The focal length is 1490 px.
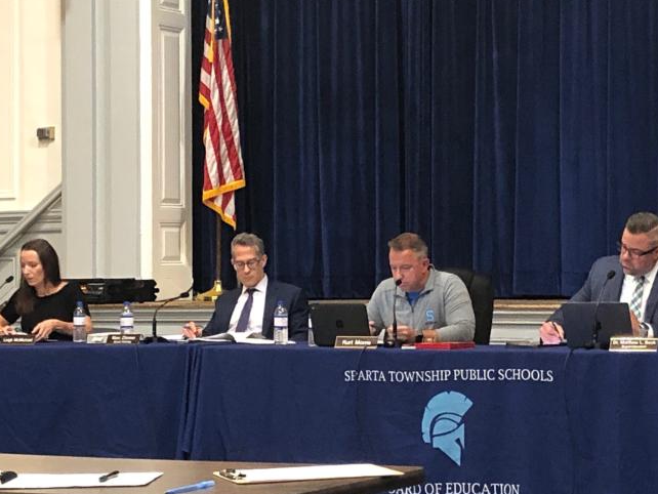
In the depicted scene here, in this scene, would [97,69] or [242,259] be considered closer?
[242,259]

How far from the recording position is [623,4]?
30.8 feet

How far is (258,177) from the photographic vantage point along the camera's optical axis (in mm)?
10524

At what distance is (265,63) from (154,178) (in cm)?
126

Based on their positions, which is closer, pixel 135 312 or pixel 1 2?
pixel 135 312

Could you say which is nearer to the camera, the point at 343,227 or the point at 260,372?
the point at 260,372

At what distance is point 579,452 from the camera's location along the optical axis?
214 inches

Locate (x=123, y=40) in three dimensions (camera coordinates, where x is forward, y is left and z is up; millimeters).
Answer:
(9854, 1359, 1365)

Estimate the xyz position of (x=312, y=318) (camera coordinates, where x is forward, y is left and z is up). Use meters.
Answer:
(6.09, 0.07, -0.29)

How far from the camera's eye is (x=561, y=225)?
9.52m

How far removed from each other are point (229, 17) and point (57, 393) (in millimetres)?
4341

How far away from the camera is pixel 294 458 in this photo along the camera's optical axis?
5925 millimetres

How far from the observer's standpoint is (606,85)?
9.45 m

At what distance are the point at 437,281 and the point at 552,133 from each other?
338cm

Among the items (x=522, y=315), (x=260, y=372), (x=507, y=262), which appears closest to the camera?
(x=260, y=372)

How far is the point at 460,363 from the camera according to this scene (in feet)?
18.4

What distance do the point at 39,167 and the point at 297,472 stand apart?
782cm

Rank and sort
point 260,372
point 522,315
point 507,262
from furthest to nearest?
point 507,262, point 522,315, point 260,372

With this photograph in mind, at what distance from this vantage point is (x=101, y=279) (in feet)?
29.5

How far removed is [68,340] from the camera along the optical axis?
7.03 metres

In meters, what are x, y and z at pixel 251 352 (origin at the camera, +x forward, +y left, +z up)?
(6.03, 0.31, -0.42)

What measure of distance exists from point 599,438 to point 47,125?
6.29 metres

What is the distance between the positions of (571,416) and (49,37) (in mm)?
6361
